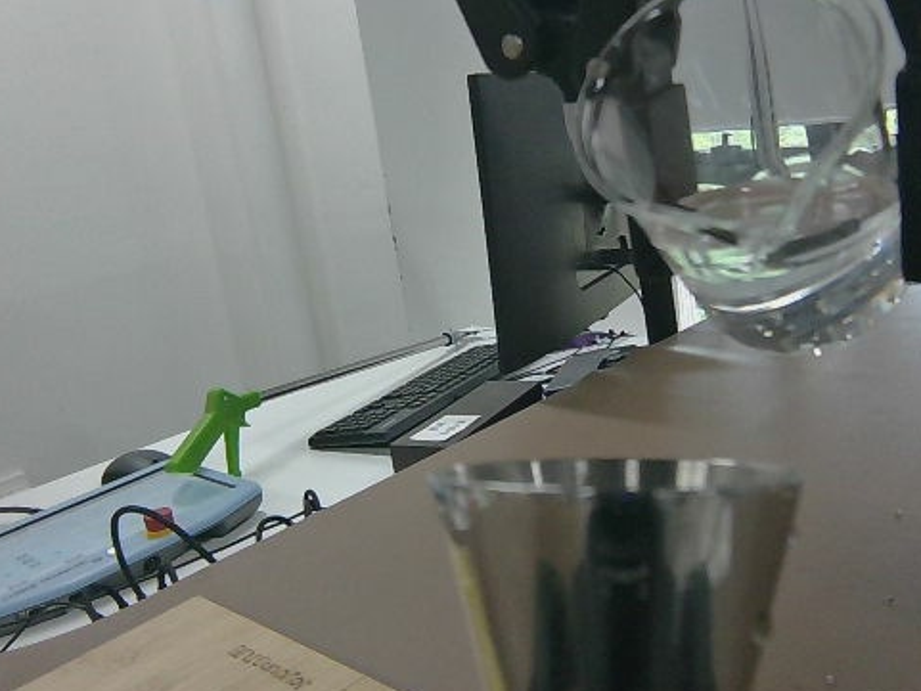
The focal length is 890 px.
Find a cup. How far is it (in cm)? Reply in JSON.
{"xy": [732, 131], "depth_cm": 16.0}
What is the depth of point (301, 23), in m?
2.391
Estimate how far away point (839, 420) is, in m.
0.782
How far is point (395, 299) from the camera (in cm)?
244.6
